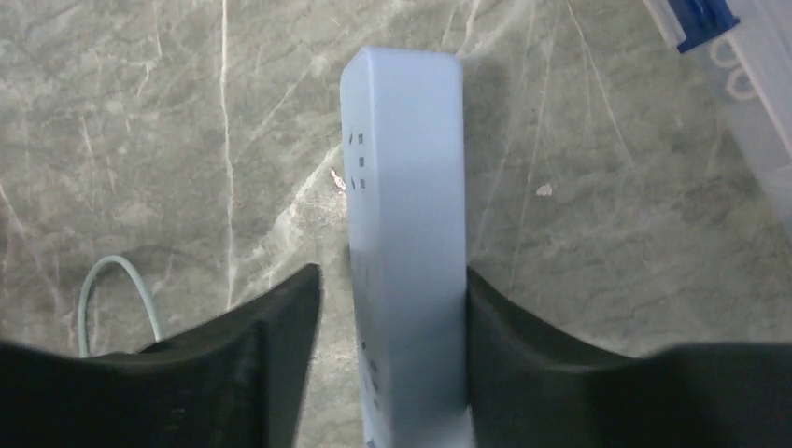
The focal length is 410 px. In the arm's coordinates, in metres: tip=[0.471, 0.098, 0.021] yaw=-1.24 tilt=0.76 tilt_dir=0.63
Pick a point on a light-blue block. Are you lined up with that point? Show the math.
Light-blue block: at (402, 168)
Going straight down, the gripper lands at: (387, 273)
Gap right in the picture: about 0.016 m
Gap up in the picture: about 0.039 m
Picture right, in the arm's axes = (cos(yaw), sin(yaw)) = (cos(-1.24), sin(-1.24)) = (0.325, -0.946)
Picture up, in the arm's axes = (-sin(yaw), cos(yaw)) = (0.946, 0.325)
Move = gap right * picture right + gap up * picture up = 0.016 * (0.325, -0.946) + 0.039 * (0.946, 0.325) = (0.042, -0.002) m
Goal = tip + move = (0.471, 0.098) + (0.042, -0.002) = (0.513, 0.096) m
Length of the move = sqrt(0.042^2 + (-0.002)^2) = 0.042 m
Lined up (within 0.02 m)? 0.042 >= 0.02, so no
